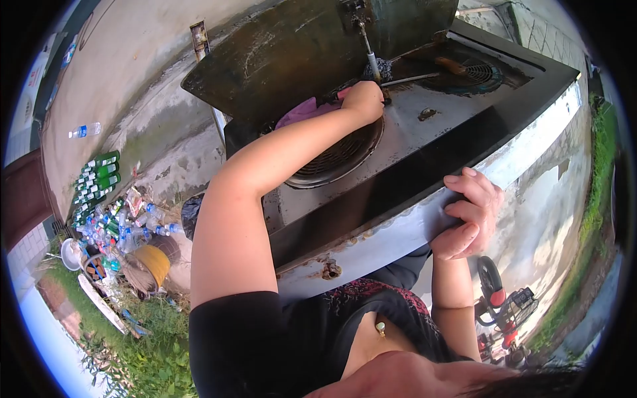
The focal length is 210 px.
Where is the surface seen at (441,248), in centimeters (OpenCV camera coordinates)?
(12.3, 4.5, 16.9)

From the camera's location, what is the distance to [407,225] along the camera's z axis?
180 mm

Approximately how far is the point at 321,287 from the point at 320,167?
214mm

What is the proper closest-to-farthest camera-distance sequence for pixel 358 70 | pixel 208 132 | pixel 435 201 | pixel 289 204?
pixel 435 201 → pixel 289 204 → pixel 358 70 → pixel 208 132

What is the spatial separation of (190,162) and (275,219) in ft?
3.024

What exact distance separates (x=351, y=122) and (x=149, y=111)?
100.5 cm

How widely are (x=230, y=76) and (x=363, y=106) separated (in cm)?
22.4

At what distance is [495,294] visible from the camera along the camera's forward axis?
2.701 feet

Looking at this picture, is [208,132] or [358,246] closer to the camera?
[358,246]

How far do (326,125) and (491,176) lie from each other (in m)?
0.211

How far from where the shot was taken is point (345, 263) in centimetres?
20.0

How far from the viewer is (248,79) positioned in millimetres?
296

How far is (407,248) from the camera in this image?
0.637ft

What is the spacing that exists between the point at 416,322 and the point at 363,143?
0.296 meters

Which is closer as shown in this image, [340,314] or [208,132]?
[340,314]

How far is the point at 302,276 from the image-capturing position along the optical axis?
0.208 m

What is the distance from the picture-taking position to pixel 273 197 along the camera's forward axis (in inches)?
14.80

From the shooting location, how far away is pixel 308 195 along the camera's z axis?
342 mm

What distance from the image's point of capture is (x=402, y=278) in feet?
1.606

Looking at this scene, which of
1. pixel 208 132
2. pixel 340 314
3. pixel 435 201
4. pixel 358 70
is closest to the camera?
pixel 435 201

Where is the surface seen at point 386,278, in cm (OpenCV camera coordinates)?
(17.7, 19.0, 46.6)

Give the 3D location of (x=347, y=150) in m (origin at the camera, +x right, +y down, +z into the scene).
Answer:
(0.056, -0.091, 0.349)
